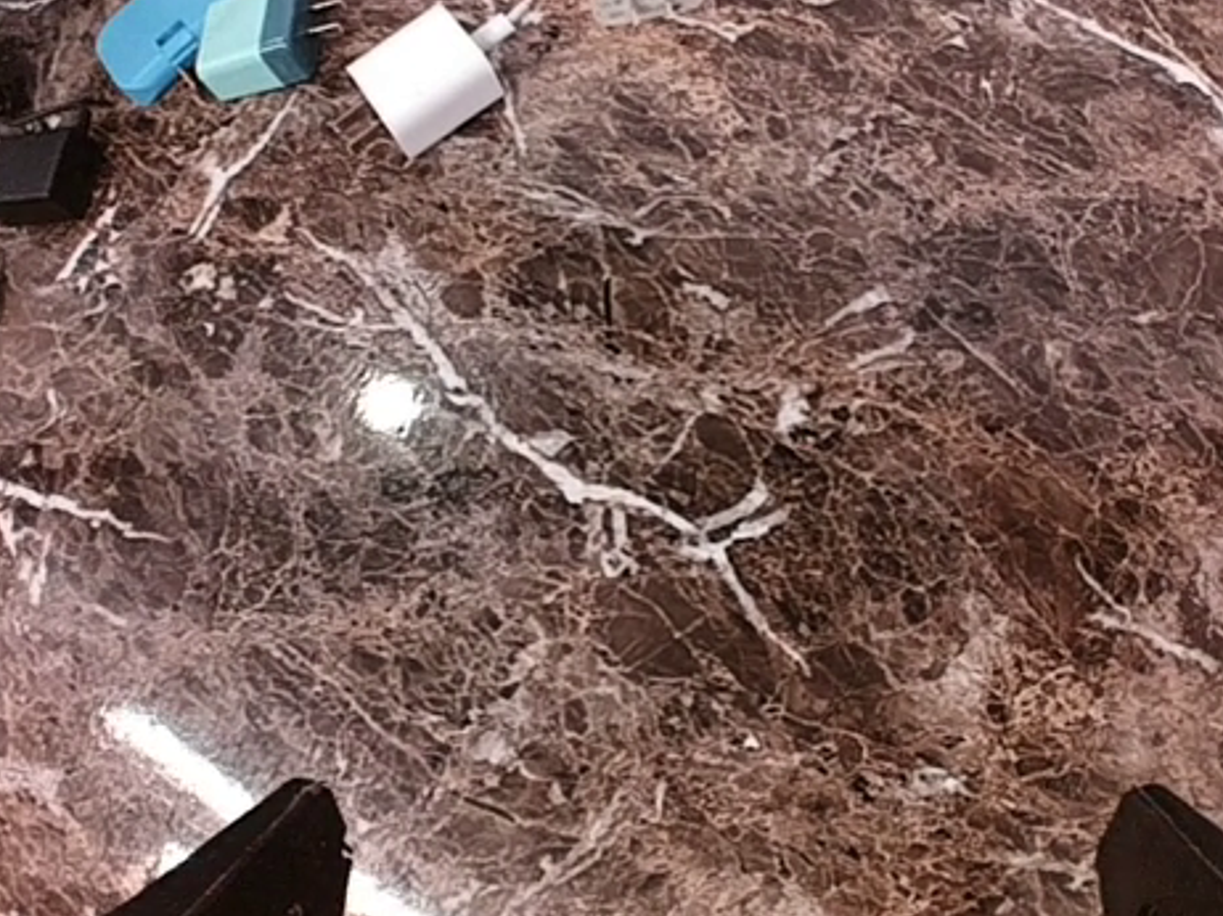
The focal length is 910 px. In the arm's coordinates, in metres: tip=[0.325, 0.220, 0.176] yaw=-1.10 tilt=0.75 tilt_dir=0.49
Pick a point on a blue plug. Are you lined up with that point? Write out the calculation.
Blue plug: pixel (152, 41)
Going straight down, the gripper lands at: (742, 736)
Gap right in the picture ≈ -0.251 m
Gap up in the picture ≈ 0.260 m
Picture right, in the arm's axes = (cos(yaw), sin(yaw)) = (cos(-1.10), sin(-1.10)) = (0.454, -0.891)
Picture up, in the arm's axes = (-sin(yaw), cos(yaw)) = (0.891, 0.454)
Move = gap right × picture right + gap up × picture up = -0.251 × (0.454, -0.891) + 0.260 × (0.891, 0.454) = (0.118, 0.342) m
New position = tip + move = (0.325, 0.220) + (0.118, 0.342) = (0.443, 0.562) m
Length of the move = √(0.118² + 0.342²) = 0.362 m
Lined up (within 0.02 m)? 0.362 ≥ 0.02, so no
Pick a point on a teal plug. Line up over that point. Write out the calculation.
Teal plug: pixel (258, 35)
Going straight down, the gripper lands at: (742, 736)
Gap right in the picture ≈ -0.183 m
Gap up in the picture ≈ 0.241 m
Picture right, in the arm's axes = (cos(yaw), sin(yaw)) = (cos(-1.10), sin(-1.10)) = (0.454, -0.891)
Picture up, in the arm's axes = (-sin(yaw), cos(yaw)) = (0.891, 0.454)
Move = gap right × picture right + gap up × picture up = -0.183 × (0.454, -0.891) + 0.241 × (0.891, 0.454) = (0.132, 0.272) m
New position = tip + move = (0.325, 0.220) + (0.132, 0.272) = (0.457, 0.492) m
Length of the move = √(0.132² + 0.272²) = 0.302 m
Lined up before the move (within 0.02 m)? 0.302 ≥ 0.02, so no
